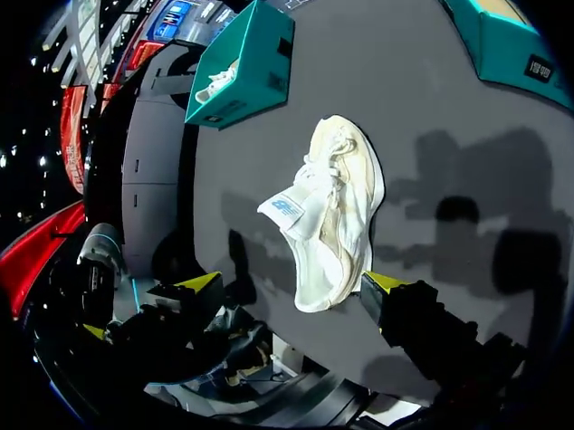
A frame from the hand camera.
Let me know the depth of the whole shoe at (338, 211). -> 21.9 centimetres
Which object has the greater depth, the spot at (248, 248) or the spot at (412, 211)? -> The spot at (248, 248)
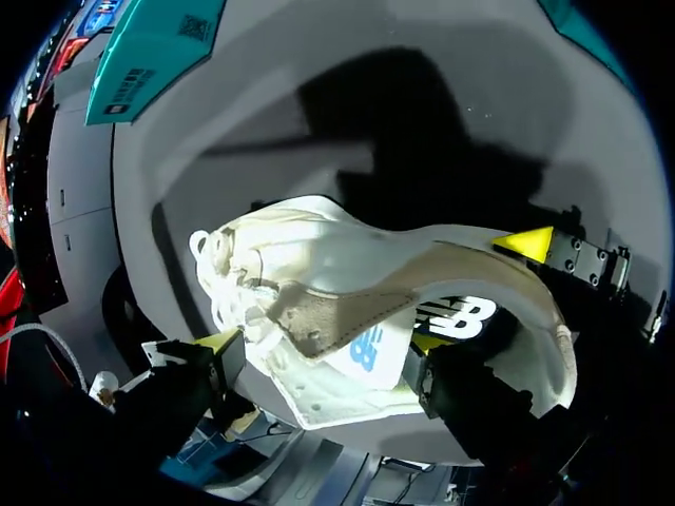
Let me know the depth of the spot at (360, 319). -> 7.4 centimetres
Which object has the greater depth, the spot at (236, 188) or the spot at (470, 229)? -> The spot at (236, 188)
